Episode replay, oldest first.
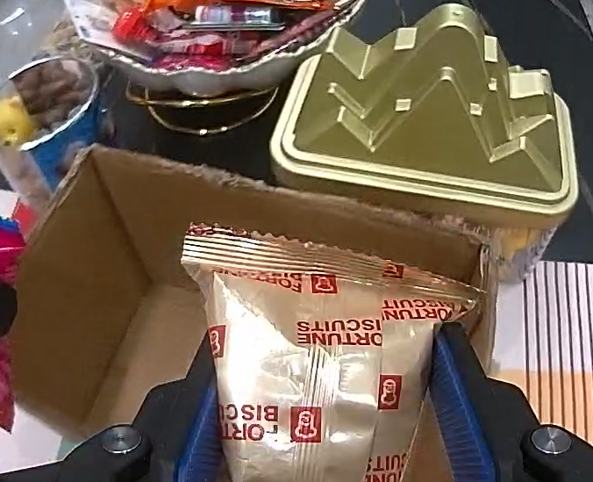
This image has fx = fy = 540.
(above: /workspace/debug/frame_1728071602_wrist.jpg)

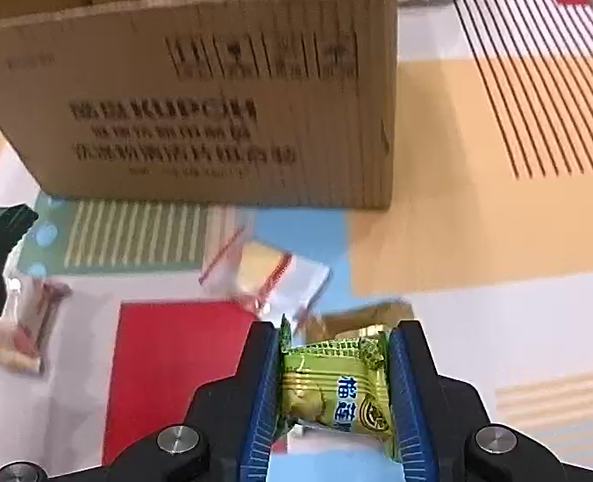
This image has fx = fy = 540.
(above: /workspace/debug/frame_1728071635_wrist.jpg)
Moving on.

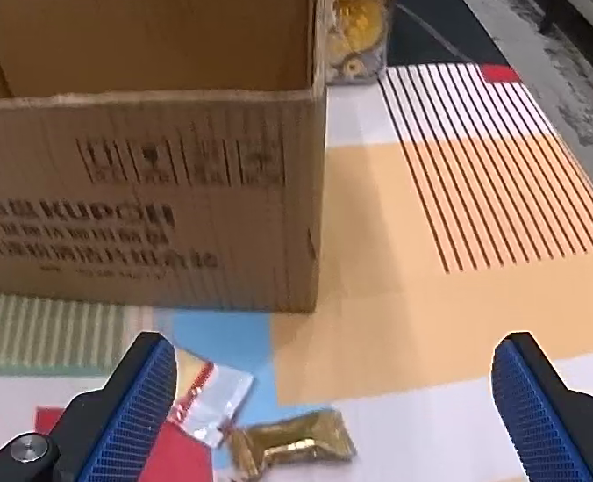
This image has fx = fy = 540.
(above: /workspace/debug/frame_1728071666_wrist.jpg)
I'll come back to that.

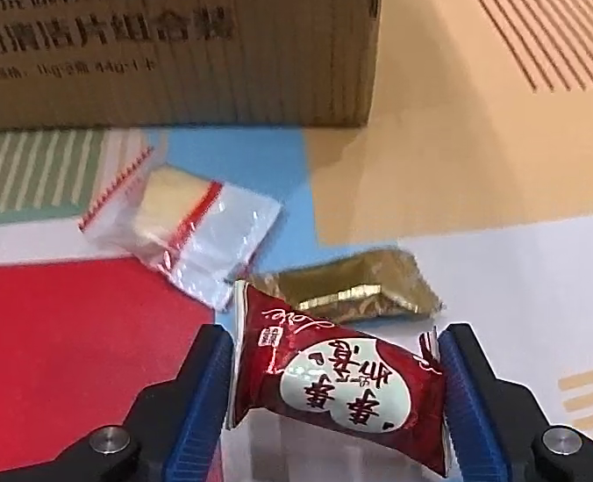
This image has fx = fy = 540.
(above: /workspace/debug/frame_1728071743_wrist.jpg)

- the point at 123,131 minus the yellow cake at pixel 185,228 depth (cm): 4
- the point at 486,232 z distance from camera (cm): 18
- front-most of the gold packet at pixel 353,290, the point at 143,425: point at 143,425
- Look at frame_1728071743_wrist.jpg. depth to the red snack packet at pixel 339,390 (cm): 10
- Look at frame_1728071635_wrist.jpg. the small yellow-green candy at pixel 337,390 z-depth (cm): 11
